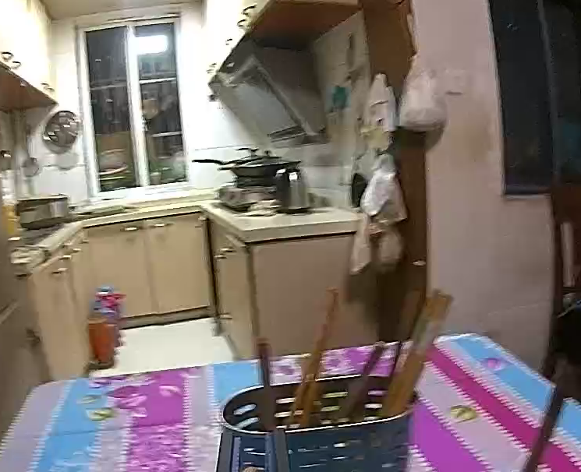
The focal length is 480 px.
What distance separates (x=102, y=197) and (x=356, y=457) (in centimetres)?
343.4

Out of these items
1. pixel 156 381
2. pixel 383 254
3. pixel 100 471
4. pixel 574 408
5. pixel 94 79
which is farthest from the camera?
pixel 94 79

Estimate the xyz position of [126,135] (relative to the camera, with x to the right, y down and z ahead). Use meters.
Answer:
(-1.218, -0.799, 3.456)

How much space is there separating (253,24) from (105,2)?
1700mm

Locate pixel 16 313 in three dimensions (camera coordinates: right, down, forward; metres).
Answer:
(-0.724, 0.184, 1.114)

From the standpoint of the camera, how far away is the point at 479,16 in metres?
1.60

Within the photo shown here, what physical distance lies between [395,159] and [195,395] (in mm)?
1242

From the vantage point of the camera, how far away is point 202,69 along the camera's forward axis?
349.7 cm

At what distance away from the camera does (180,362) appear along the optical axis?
2.53 meters

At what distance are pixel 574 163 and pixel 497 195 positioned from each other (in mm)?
661

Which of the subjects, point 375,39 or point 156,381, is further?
point 375,39

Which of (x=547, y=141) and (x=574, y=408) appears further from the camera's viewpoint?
(x=547, y=141)

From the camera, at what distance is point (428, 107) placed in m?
1.51

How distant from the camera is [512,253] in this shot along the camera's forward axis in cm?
176.7

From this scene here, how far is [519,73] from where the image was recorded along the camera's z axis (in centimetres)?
176.3

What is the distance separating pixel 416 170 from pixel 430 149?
9.1cm

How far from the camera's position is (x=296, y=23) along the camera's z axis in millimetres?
2014

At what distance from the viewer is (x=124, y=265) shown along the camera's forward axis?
3.03 m

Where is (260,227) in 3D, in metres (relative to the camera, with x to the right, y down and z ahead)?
(-0.108, -0.031, 1.769)

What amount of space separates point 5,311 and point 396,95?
4.565 ft

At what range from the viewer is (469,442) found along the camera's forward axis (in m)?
0.50

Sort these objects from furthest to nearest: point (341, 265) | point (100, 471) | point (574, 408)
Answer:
point (341, 265), point (574, 408), point (100, 471)

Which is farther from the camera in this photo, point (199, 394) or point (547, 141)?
point (547, 141)
